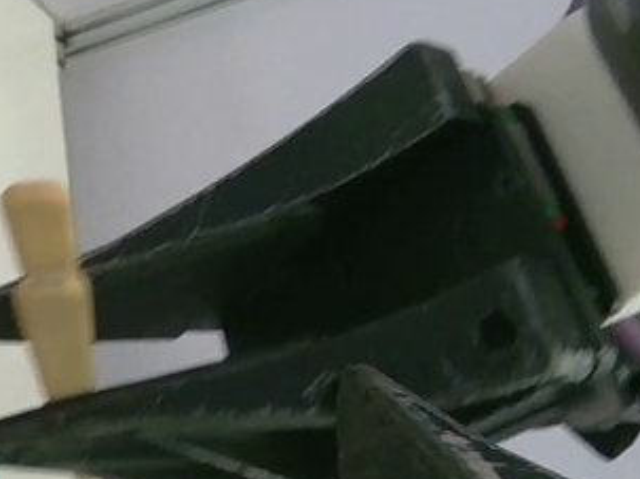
The spot at pixel (480, 171) has a depth from the camera of 0.196 m.
The distance separating the spot at pixel (170, 387) and the spot at pixel (567, 385) is roughly 0.075 m.
The spot at pixel (567, 385) is at a depth of 0.178 m.
Along the camera's viewing axis, the spot at pixel (358, 342) is 0.184 m out.
Measured from the camera, the spot at pixel (463, 70) is 0.198 m away.
distance from the spot at pixel (358, 342) to the spot at pixel (455, 5) is roughly 0.740 m
The 3D distance between the spot at pixel (463, 70) and the spot at pixel (480, 171) comes to 0.021 m.
